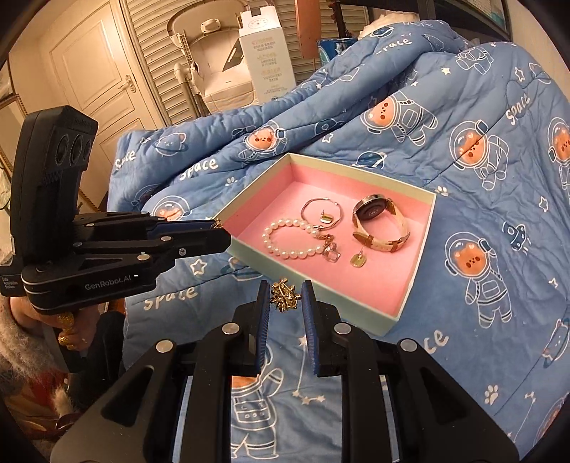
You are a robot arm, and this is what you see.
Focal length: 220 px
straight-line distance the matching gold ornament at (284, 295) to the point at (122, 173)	384 mm
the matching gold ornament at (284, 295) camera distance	124 mm
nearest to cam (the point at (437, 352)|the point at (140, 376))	the point at (140, 376)
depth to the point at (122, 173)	315 mm
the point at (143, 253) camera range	103 mm
